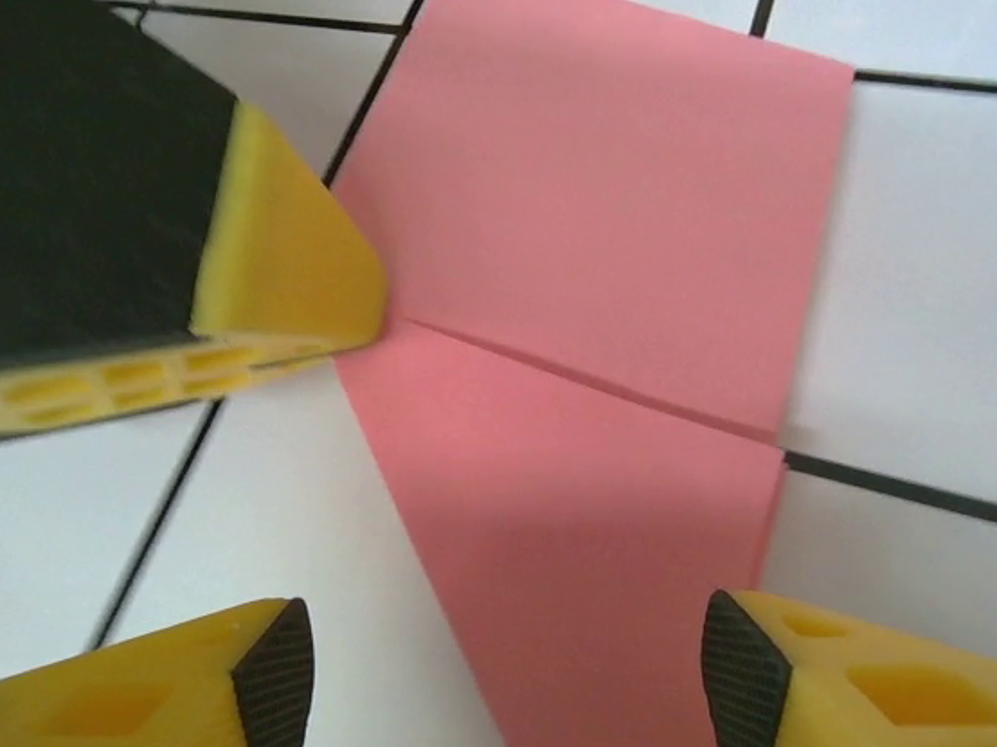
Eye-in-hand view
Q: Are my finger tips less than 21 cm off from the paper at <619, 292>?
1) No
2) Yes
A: 2
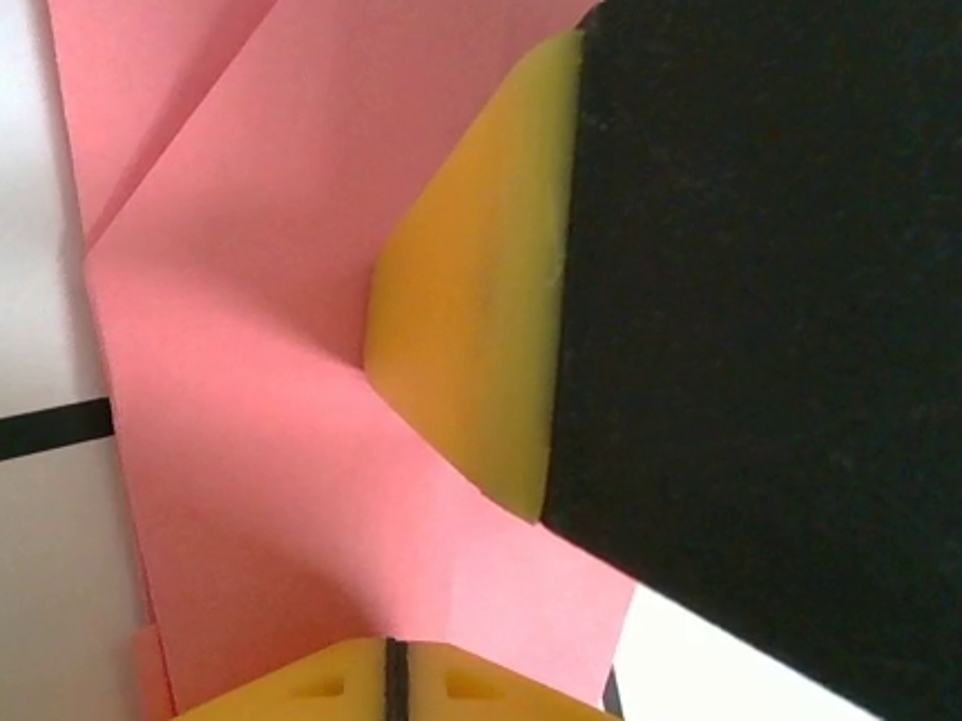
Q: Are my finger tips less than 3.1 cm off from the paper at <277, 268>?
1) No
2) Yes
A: 1
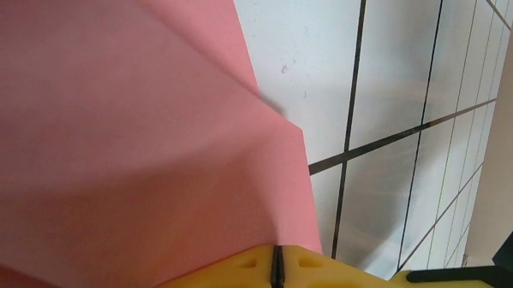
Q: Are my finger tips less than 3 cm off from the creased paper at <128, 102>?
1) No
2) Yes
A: 1
